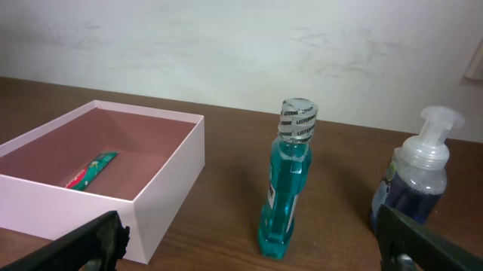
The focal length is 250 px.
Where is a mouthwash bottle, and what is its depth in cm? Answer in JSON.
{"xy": [290, 157], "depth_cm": 21.2}
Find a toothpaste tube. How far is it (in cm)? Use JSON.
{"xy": [78, 184], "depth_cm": 34.5}
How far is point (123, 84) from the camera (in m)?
0.68
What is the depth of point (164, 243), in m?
0.28
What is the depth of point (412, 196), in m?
0.26
